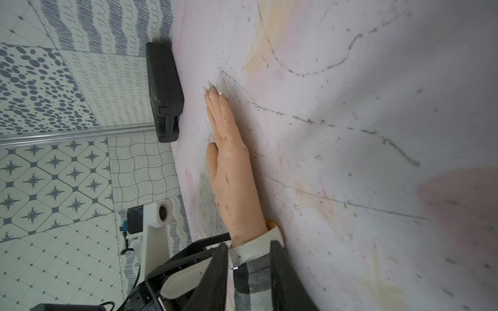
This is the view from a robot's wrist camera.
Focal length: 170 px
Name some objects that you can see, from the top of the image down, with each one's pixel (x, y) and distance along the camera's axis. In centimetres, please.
black plastic case: [166, 94]; 43.4 cm
mannequin hand: [232, 183]; 17.4 cm

